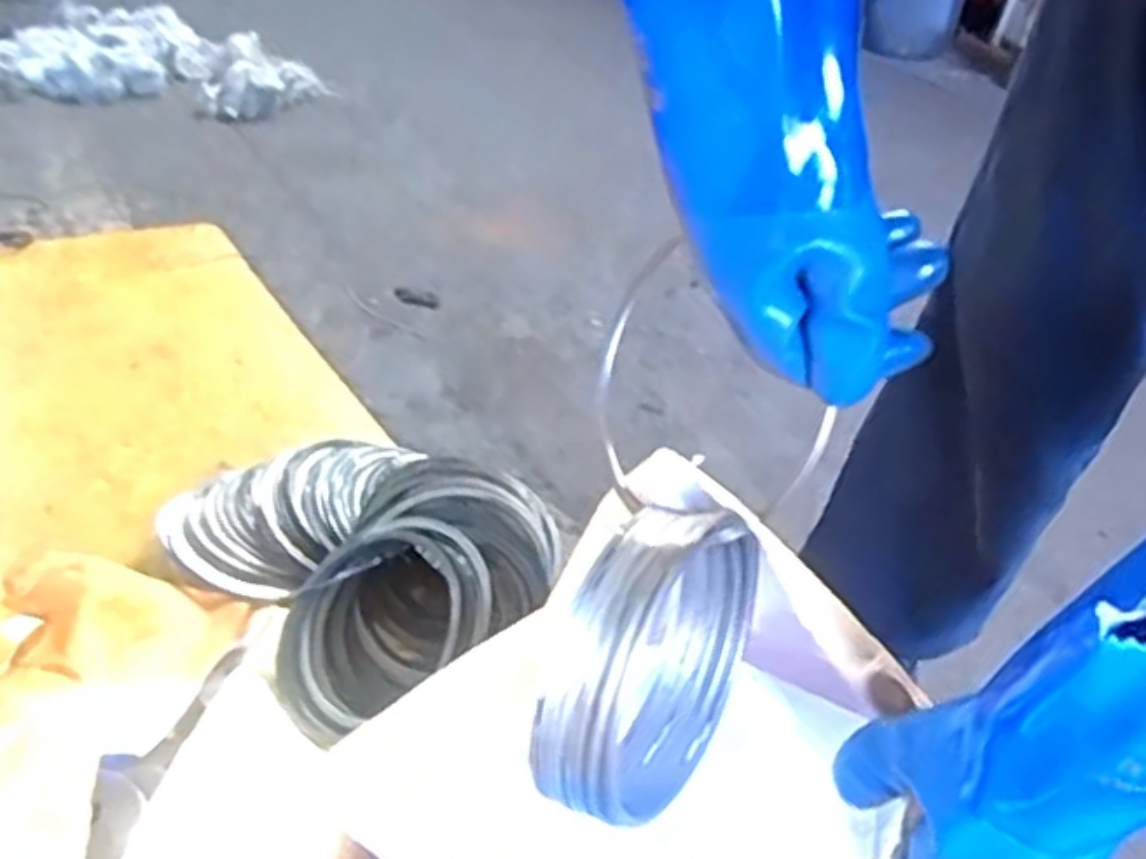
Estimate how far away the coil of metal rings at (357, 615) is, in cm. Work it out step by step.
Edges: (276, 696), (551, 512)
Physical span ≈ 29.6 cm
Span in pixels = √((551 - 276)² + (696 - 512)²) = 331 px
Focal length ≈ 1030 px
Distance from the camera = focal length × physical span / span in pixels = 1030 × 29.6 / 331 = 92.1 cm
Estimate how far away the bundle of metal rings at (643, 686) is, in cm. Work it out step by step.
Edges: (709, 510), (604, 823)
Physical span ≈ 15.7 cm
Span in pixels = √((709 - 604)² + (823 - 510)²) = 330 px
Distance from the camera = focal length × physical span / span in pixels = 1030 × 15.7 / 330 = 49.0 cm
